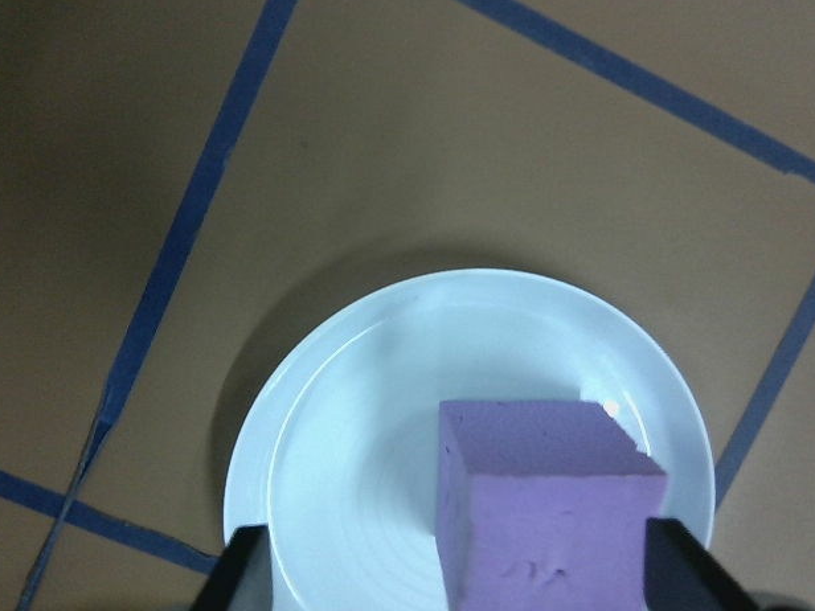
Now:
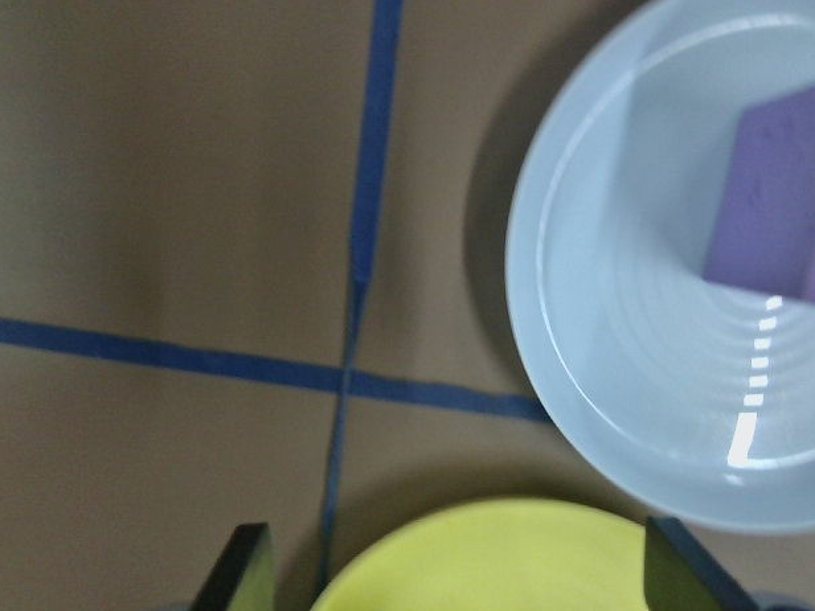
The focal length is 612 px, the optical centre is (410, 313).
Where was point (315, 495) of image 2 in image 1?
[6, 606]
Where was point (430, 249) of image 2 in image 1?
[180, 412]
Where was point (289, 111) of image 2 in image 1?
[80, 252]
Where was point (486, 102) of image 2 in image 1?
[266, 300]
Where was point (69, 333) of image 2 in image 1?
out of view
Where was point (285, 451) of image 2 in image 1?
out of view
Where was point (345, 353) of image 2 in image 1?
[72, 484]
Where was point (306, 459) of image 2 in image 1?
[5, 571]
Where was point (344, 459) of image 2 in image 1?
[44, 580]
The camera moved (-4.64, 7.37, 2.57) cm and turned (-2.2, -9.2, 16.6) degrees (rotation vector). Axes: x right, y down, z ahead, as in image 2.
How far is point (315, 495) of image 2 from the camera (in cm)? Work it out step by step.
Match in image 1: (6, 606)
Lens distortion: small
With the camera's turn undone = (6, 606) rotated by (2.2, 9.2, -16.6) degrees = (224, 637)
Shift in y = 637 - 495 = 142 px
Pixels from centre = 637 - 313 = 324 px
Depth = (focal length * move down - pixels from centre * move ahead) / shift = (612 * 7.37 - 324 * 2.57) / 142 = (4510.44 - 832.68) / 142 = 3677.76 / 142 = 25.9 cm
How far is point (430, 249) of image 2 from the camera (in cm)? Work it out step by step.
Match in image 1: (180, 412)
Lens distortion: small
With the camera's turn undone = (180, 412) rotated by (2.2, 9.2, -16.6) degrees = (319, 430)
Shift in y = 430 - 249 = 181 px
Pixels from centre = 430 - 313 = 117 px
Depth = (focal length * move down - pixels from centre * move ahead) / shift = (612 * 7.37 - 117 * 2.57) / 181 = (4510.44 - 300.69) / 181 = 4209.75 / 181 = 23.3 cm
